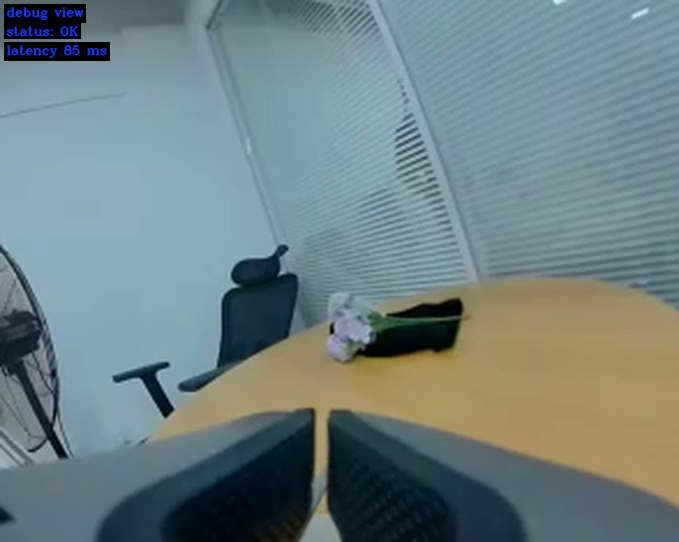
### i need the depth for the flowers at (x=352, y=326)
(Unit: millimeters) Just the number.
715

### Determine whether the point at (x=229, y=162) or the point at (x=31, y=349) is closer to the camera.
point at (x=31, y=349)

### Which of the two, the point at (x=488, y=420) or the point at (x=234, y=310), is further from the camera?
point at (x=234, y=310)

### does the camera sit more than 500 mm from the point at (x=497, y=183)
Yes

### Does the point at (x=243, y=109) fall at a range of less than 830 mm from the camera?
No

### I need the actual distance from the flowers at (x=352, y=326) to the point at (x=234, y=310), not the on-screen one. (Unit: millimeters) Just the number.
1056

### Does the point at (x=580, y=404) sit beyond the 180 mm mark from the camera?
Yes

